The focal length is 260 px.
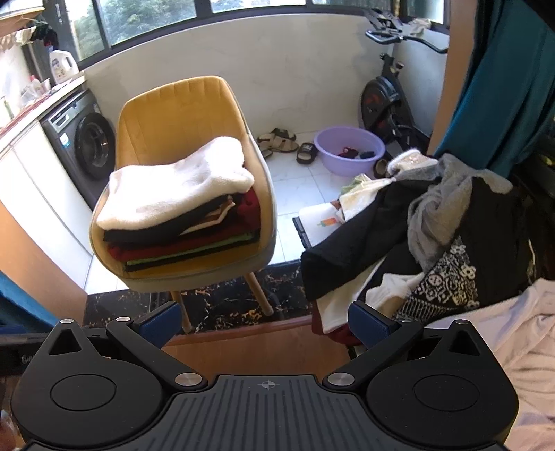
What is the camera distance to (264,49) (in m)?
1.37

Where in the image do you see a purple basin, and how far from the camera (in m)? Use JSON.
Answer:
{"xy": [349, 149], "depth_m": 1.626}

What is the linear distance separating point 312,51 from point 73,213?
1837mm

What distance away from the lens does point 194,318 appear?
1049 mm

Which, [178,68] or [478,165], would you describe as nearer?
[478,165]

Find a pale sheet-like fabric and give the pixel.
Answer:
(520, 333)

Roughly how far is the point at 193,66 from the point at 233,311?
5.040 feet

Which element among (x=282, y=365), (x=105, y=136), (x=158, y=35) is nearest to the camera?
(x=282, y=365)

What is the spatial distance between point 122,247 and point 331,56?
175.2 centimetres

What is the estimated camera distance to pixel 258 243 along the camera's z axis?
0.70 meters

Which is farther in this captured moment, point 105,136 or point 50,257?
point 105,136

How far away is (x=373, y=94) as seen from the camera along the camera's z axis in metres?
1.42

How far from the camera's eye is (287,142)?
1.73m

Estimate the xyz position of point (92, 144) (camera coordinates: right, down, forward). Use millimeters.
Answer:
(-1138, -657, 1355)

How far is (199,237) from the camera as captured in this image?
2.186 ft

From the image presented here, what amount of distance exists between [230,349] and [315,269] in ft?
1.94

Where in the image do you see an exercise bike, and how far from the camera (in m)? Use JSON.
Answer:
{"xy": [385, 101], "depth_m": 1.285}

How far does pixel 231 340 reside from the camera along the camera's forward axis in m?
0.96

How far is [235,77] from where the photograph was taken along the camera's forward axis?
1.50 m

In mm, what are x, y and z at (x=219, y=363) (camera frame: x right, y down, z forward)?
(-168, 453, 905)
